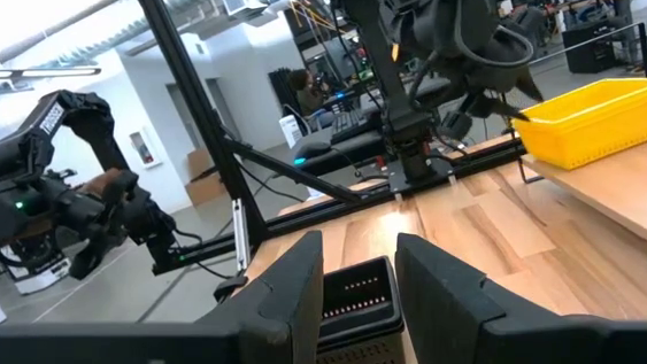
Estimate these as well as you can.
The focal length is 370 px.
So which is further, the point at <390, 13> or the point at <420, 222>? The point at <420, 222>.
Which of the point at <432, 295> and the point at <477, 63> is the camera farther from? The point at <477, 63>.
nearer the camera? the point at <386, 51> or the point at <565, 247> The point at <565, 247>.
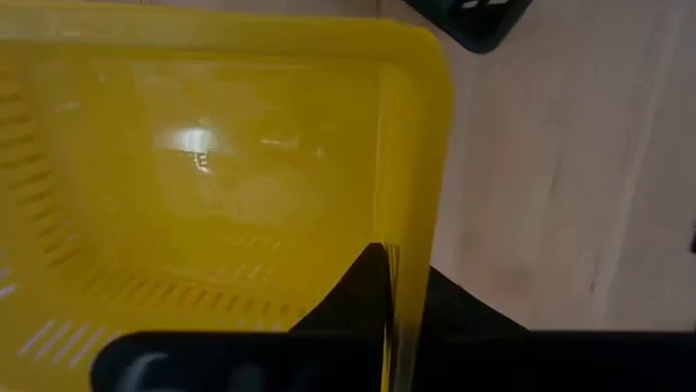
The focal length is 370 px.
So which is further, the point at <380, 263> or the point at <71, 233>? The point at <71, 233>.
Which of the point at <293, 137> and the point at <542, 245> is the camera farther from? The point at <542, 245>.
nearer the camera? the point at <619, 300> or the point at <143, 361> The point at <143, 361>.
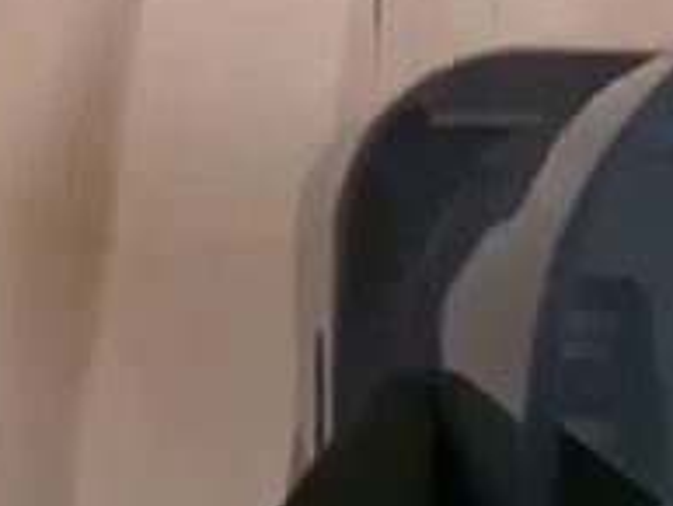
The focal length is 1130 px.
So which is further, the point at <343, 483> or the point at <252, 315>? The point at <252, 315>.
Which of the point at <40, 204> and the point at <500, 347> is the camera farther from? The point at <40, 204>.
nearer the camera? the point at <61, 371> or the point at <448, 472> The point at <448, 472>.
